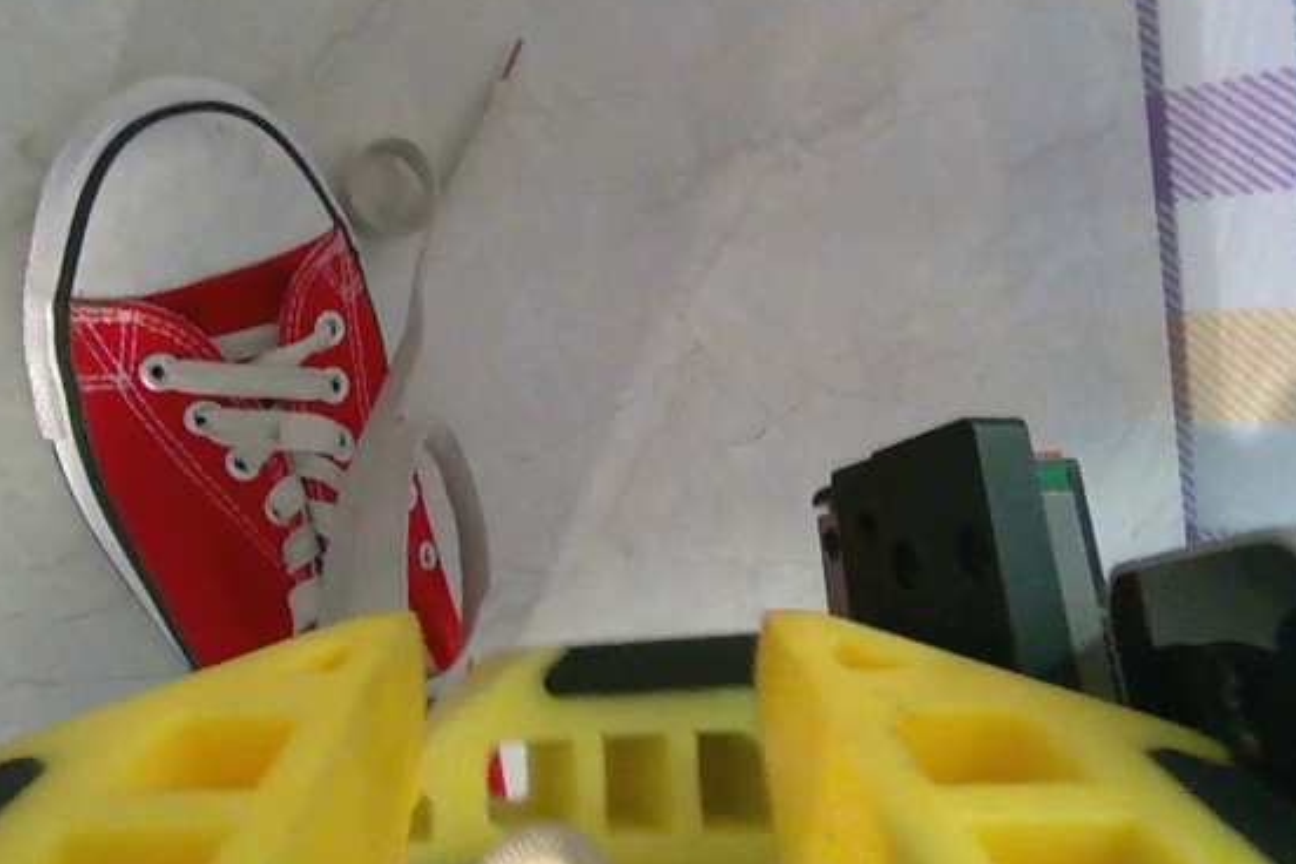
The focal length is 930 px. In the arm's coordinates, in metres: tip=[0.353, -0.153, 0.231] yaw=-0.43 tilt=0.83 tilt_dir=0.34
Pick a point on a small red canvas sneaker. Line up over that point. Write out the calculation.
Small red canvas sneaker: pixel (207, 355)
Going straight down, the gripper lands at: (151, 500)
Gap right in the picture ≈ 0.011 m
Gap up in the picture ≈ 0.037 m
Picture right, in the arm's axes = (cos(yaw), sin(yaw)) = (cos(-0.43), sin(-0.43)) = (0.909, -0.417)
Picture up, in the arm's axes = (-sin(yaw), cos(yaw)) = (0.417, 0.909)
Move = gap right · picture right + gap up · picture up = 0.011 · (0.909, -0.417) + 0.037 · (0.417, 0.909) = (0.025, 0.029) m
New position = tip + move = (0.353, -0.153) + (0.025, 0.029) = (0.378, -0.124) m
Distance to move = √(0.025² + 0.029²) = 0.038 m
Lined up already (within 0.02 m)? 0.038 ≥ 0.02, so no
